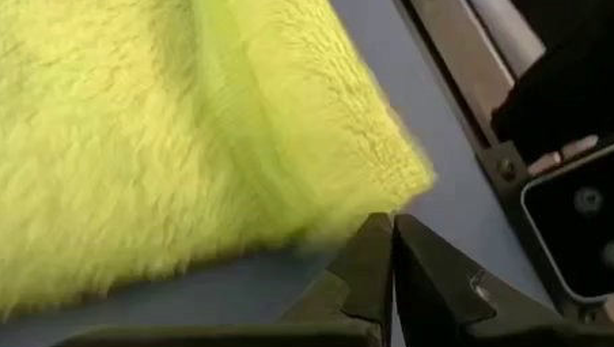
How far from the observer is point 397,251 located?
0.089 m

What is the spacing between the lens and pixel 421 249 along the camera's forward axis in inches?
3.22

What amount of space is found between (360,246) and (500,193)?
91mm

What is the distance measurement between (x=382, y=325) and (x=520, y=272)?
10.8 centimetres

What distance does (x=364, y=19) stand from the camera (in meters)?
0.162

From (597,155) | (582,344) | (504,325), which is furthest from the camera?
(597,155)

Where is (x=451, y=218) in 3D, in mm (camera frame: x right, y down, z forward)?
(48, 15, 141)

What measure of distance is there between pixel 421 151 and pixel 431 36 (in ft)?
0.205

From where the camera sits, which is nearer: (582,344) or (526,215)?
(582,344)

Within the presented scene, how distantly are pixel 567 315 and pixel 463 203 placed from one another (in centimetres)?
5.3

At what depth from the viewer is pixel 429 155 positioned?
0.148 meters

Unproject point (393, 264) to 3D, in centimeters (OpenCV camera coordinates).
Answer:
(1.7, 1.8, 8.6)

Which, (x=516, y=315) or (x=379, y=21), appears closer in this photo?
(x=516, y=315)

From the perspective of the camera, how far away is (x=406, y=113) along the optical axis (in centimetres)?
15.1

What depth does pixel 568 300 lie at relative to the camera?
5.59 inches

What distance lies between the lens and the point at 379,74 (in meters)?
0.152

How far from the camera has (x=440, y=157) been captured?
151mm

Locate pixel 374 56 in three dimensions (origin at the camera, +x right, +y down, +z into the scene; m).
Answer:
(0.024, -0.042, 0.155)

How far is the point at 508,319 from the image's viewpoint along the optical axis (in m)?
0.057

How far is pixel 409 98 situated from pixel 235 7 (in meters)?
0.068

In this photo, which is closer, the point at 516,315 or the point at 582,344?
the point at 582,344

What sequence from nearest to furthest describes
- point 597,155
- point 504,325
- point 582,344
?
1. point 582,344
2. point 504,325
3. point 597,155

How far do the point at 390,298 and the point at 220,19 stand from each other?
9.0 cm
